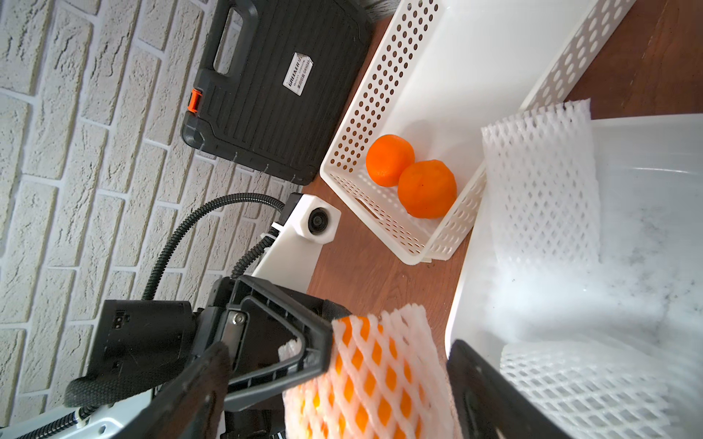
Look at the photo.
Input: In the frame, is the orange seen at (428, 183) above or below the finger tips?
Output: above
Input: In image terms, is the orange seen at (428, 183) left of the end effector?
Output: nope
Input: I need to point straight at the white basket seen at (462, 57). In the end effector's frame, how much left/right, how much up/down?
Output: 17.7 cm to the right, 12.0 cm up
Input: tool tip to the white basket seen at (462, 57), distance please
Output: 41.6 cm
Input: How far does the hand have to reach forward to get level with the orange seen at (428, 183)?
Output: 22.2 cm
